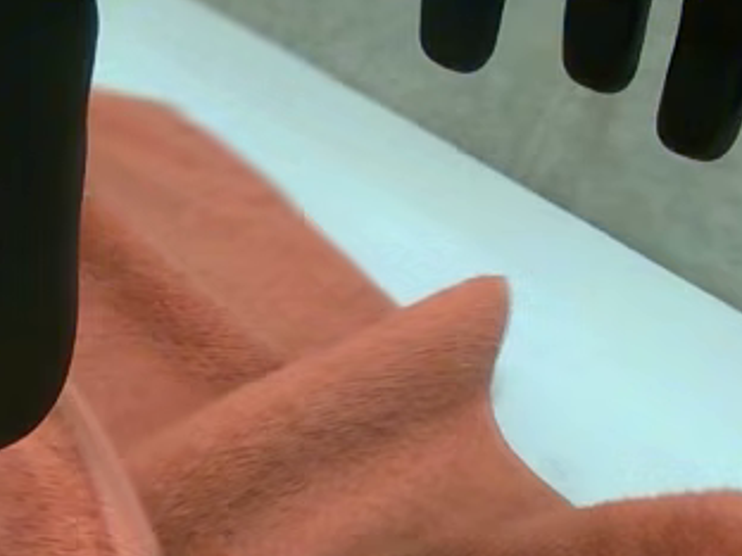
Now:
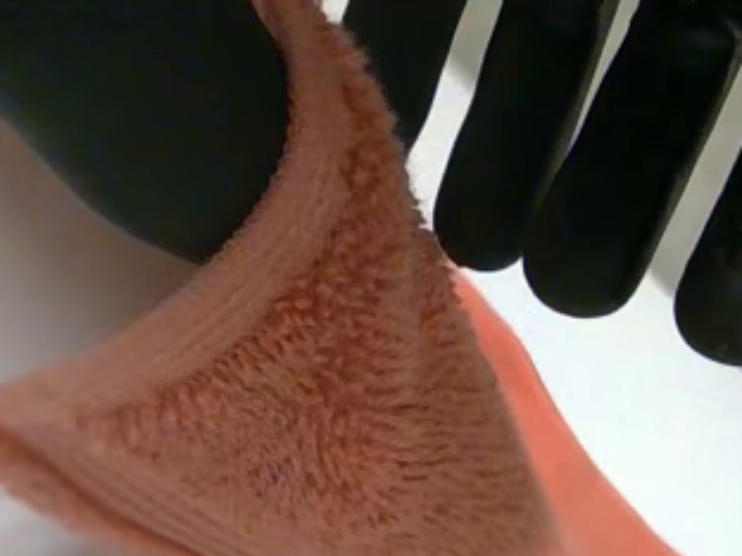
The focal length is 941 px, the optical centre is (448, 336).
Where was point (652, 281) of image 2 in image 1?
out of view
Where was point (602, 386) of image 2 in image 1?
out of view
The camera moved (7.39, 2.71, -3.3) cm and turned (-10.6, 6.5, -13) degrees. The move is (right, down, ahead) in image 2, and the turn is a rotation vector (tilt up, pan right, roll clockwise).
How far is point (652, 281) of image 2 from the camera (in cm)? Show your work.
Match in image 1: out of view, so can't triangulate
Depth by eye ≈ 70.1 cm
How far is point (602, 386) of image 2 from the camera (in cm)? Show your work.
Match in image 1: out of view, so can't triangulate
Depth by eye ≈ 54.3 cm
